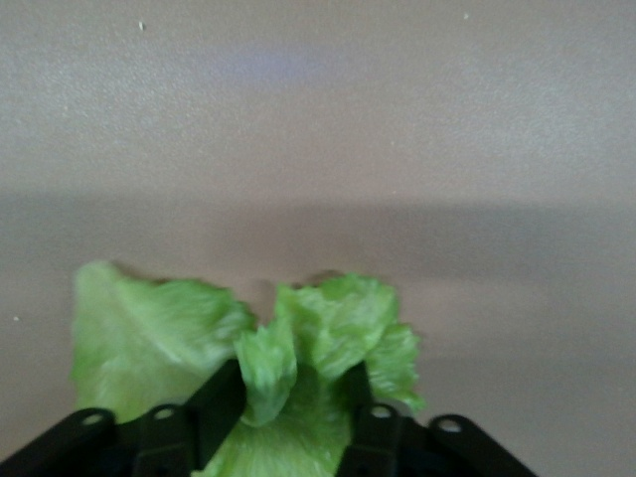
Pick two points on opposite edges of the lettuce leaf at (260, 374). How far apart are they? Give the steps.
Physical span ~ 13.3 cm
Endpoints: (74, 365), (414, 382)
Span in pixels = sqrt((414 - 74)**2 + (382 - 365)**2) = 340 px
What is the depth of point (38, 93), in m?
0.13
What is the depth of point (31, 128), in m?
0.14
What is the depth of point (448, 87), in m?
0.14
